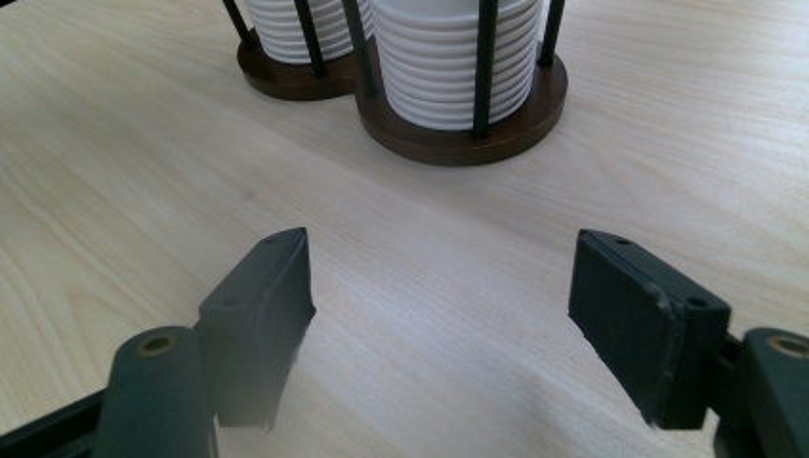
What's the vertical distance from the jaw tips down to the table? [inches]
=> 1.8 inches
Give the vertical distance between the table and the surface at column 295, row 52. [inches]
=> 0.7 inches
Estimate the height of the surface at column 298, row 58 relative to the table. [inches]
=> 0.6 inches
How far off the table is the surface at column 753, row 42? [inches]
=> 0.0 inches
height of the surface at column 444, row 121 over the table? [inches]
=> 0.7 inches
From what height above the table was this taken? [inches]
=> 5.5 inches
